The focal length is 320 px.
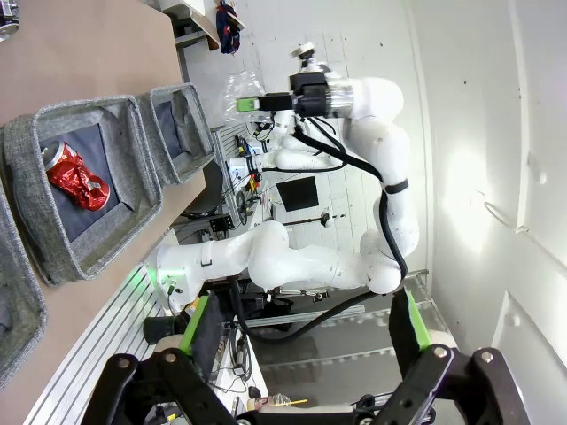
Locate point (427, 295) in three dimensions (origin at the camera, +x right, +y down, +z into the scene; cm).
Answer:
(190.6, 106.3, 400.9)

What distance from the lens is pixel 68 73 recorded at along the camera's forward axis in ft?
1.341

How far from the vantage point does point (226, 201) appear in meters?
1.982

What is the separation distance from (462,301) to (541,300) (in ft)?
4.973

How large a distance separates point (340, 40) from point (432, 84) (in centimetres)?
112.2

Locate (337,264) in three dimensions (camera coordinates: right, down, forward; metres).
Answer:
(0.137, 0.130, 0.877)

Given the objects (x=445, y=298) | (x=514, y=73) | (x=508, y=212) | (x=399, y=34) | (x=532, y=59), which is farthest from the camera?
(x=445, y=298)

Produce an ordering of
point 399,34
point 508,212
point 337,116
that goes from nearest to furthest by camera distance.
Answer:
point 337,116
point 508,212
point 399,34

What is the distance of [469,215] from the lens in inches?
108.39

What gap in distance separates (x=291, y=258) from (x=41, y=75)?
2.383ft

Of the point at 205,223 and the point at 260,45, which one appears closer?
the point at 205,223

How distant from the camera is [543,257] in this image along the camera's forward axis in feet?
5.330

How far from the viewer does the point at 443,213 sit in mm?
3444

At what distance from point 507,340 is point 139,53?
3082mm

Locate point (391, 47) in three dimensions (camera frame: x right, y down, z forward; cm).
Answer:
(116.9, -192.4, 314.6)

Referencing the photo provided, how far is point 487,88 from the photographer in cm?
198.2

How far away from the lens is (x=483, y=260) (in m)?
2.554

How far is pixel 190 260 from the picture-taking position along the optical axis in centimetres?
90.3

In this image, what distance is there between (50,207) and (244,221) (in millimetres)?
1917

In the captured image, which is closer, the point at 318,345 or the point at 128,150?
the point at 128,150

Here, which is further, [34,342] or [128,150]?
[128,150]

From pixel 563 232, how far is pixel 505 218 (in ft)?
2.313

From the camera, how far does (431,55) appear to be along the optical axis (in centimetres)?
279.2
